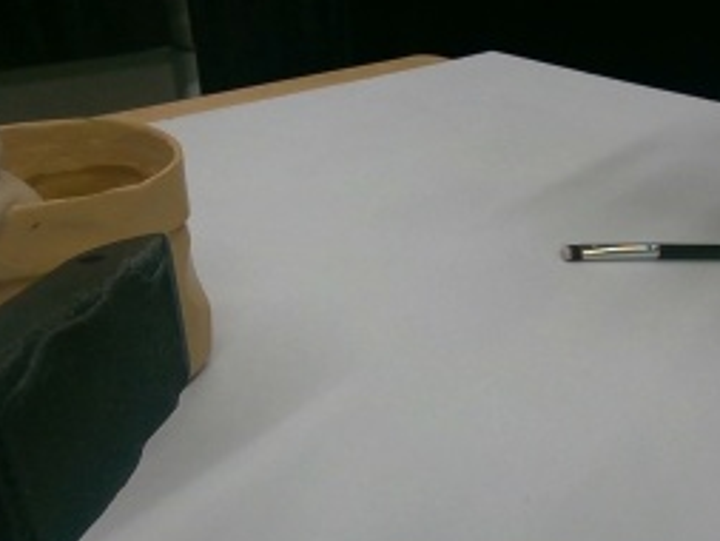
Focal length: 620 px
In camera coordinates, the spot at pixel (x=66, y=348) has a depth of 70 millimetres.
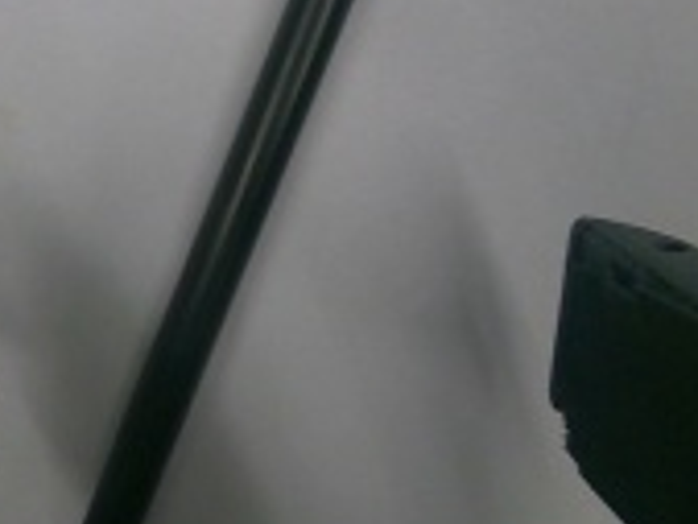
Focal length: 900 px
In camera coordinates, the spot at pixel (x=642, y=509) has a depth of 88 millimetres.
